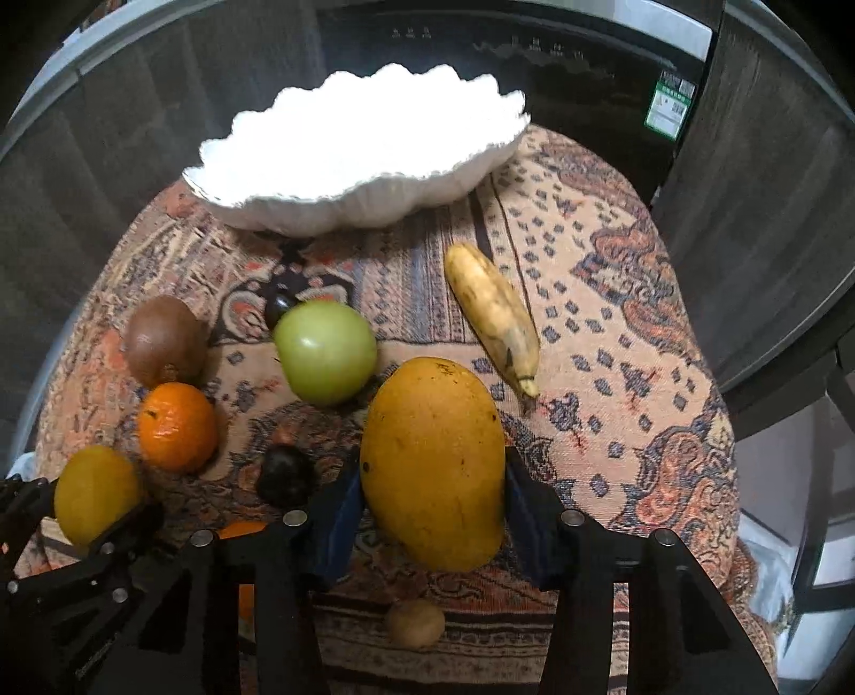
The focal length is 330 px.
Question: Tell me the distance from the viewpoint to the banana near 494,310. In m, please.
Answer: 0.149 meters

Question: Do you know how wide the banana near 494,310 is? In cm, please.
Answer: 2.7 centimeters

